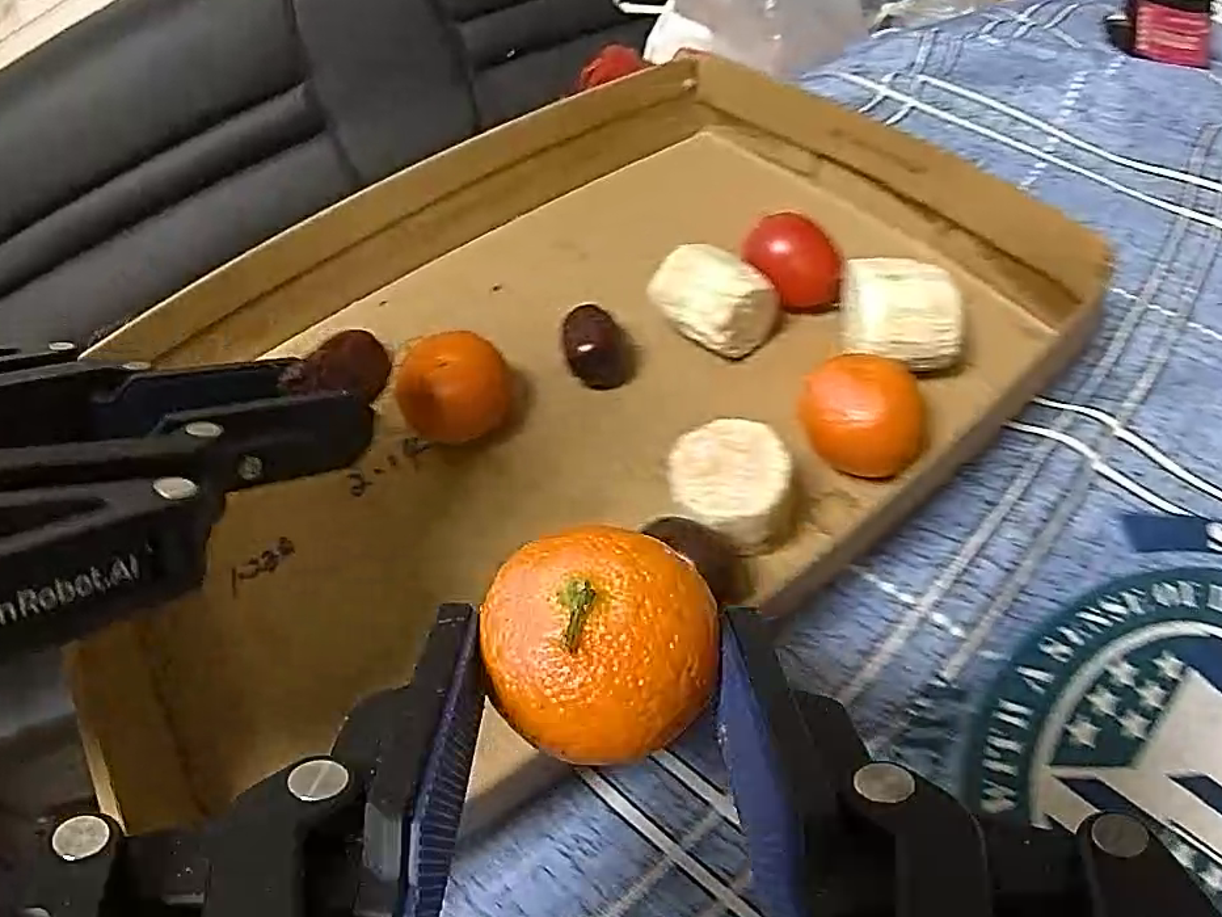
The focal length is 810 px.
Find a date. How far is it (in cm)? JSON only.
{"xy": [353, 361], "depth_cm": 18.8}
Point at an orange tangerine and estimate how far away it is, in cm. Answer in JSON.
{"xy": [598, 642], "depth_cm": 10.3}
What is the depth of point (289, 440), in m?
0.163
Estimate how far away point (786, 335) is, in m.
0.246
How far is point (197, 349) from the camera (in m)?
0.267
